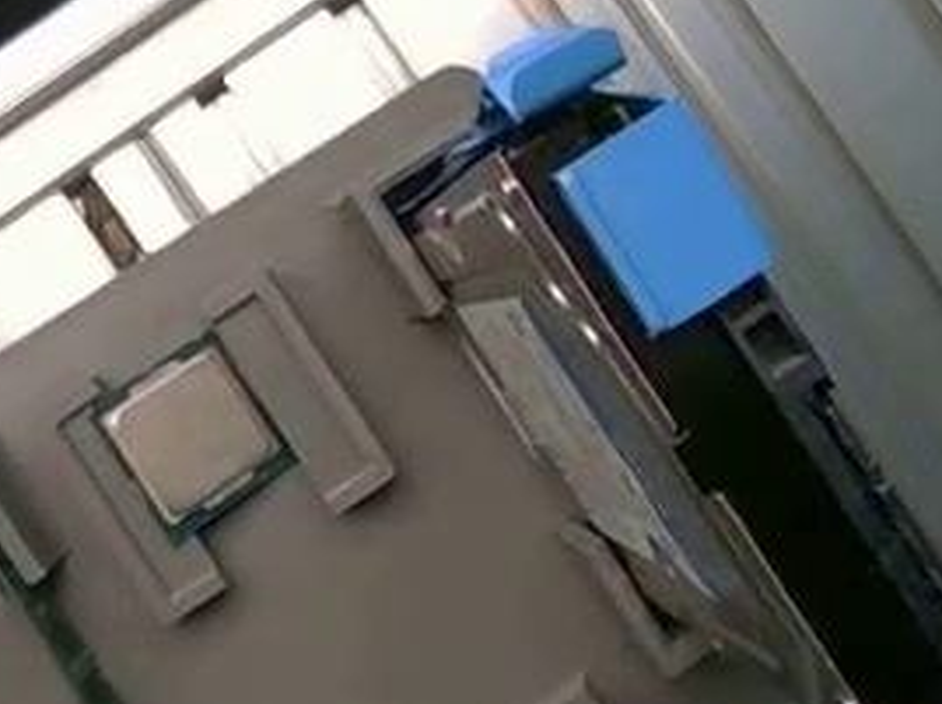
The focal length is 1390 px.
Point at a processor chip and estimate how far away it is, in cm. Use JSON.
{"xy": [183, 429], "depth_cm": 32.3}
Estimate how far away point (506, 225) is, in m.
0.20
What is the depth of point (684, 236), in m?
0.18
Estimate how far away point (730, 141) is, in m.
0.35
